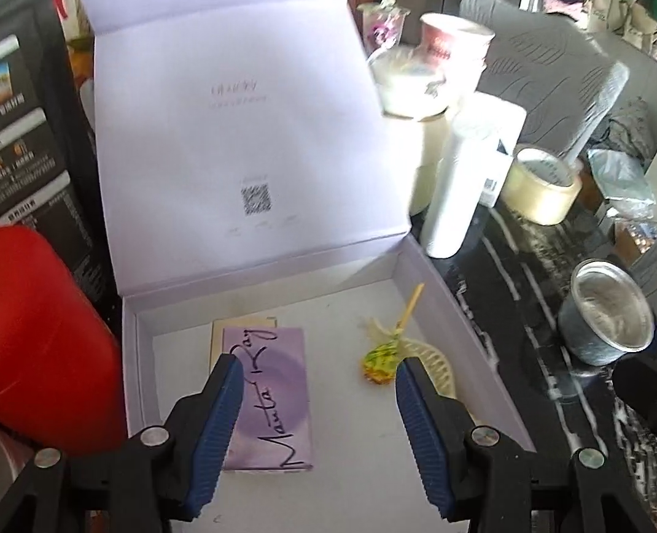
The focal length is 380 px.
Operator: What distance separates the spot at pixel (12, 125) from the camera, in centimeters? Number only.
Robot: 15.9
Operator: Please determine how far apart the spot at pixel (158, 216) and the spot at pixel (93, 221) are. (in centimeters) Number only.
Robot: 5.9
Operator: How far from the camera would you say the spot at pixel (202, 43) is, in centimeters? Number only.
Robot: 25.0
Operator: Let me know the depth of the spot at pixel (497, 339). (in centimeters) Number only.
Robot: 29.8
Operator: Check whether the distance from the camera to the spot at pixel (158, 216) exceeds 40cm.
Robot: No.
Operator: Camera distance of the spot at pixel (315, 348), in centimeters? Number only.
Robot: 28.3
